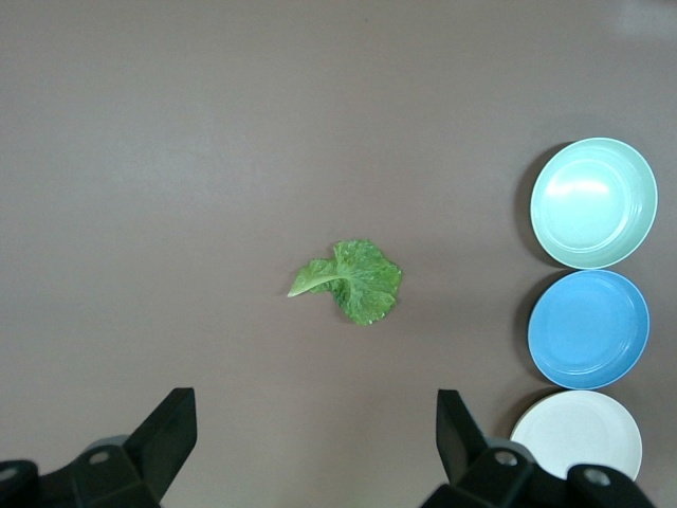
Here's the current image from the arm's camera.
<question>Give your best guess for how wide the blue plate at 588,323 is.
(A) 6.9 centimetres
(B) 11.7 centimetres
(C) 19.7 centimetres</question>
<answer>(C) 19.7 centimetres</answer>
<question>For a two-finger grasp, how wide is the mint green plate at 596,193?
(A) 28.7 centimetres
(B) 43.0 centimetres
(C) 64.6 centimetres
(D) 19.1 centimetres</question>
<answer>(D) 19.1 centimetres</answer>
